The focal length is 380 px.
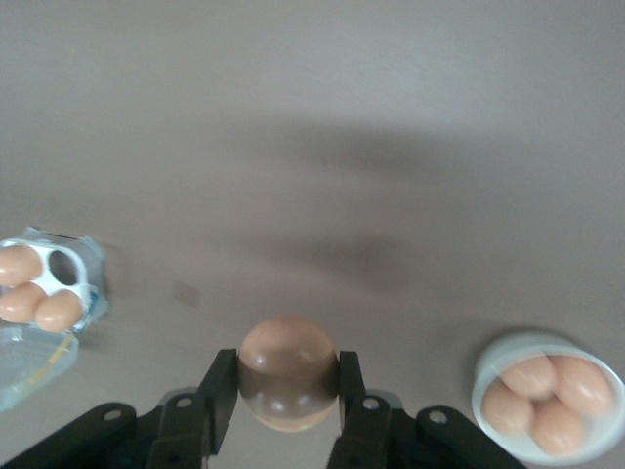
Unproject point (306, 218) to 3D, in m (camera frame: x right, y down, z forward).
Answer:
(-0.008, -0.017, 0.361)

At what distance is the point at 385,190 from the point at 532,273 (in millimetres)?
152

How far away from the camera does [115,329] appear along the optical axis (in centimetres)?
44.7

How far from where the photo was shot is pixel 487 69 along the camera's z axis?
29.7 cm

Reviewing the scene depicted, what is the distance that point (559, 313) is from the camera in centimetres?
34.4

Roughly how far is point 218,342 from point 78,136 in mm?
260

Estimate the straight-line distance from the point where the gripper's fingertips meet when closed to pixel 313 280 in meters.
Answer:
0.217

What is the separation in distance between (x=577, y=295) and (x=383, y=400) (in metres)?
0.307

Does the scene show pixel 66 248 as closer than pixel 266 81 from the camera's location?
No

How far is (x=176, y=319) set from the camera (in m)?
0.426

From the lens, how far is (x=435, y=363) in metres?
0.383

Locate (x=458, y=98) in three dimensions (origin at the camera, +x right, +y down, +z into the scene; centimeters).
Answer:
(11.7, -11.2, 30.7)

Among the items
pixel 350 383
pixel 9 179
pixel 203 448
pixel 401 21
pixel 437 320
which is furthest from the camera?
pixel 9 179

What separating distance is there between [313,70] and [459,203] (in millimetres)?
170

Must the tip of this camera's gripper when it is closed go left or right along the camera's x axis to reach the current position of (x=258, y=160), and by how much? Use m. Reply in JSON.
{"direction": "left", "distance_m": 0.042}

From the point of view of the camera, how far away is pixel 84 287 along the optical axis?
397 millimetres

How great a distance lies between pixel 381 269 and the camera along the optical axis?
363 millimetres

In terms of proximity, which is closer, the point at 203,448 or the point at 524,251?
the point at 203,448

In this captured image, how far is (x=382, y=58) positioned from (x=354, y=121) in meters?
0.055

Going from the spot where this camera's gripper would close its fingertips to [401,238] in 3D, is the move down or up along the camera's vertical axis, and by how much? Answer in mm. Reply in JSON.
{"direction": "up", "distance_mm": 57}

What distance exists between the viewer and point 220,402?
130 mm

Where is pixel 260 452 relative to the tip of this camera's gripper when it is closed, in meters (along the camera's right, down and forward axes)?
(-0.057, 0.210, 0.302)

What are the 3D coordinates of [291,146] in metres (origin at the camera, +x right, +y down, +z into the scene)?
(-0.021, -0.082, 0.343)

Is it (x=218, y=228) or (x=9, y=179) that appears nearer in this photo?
(x=218, y=228)

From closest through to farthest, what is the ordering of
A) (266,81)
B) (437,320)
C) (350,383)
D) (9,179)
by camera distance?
(350,383) < (266,81) < (437,320) < (9,179)

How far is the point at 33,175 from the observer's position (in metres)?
0.401

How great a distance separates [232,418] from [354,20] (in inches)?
17.50
